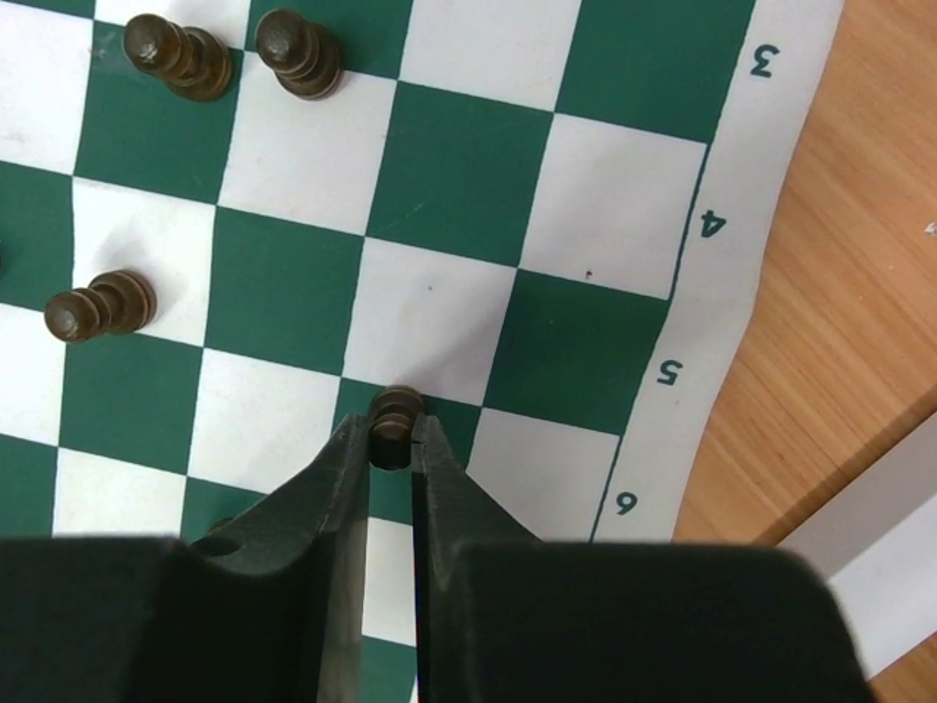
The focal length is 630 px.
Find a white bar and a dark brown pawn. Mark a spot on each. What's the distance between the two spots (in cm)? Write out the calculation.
White bar: at (927, 533), depth ≈ 14.1 cm
Dark brown pawn: at (107, 308), depth ≈ 14.5 cm
Difference across the image ≈ 19.4 cm
Depth difference = 14.5 - 14.1 = 0.4 cm
Distance = √(difference across the image² + depth difference²) = √(19.4² + 0.4²) = 19.4 cm
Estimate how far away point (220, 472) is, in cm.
17.1
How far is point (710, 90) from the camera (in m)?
0.141
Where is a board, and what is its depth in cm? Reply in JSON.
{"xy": [473, 230], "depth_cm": 15.1}
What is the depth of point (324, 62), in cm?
13.5
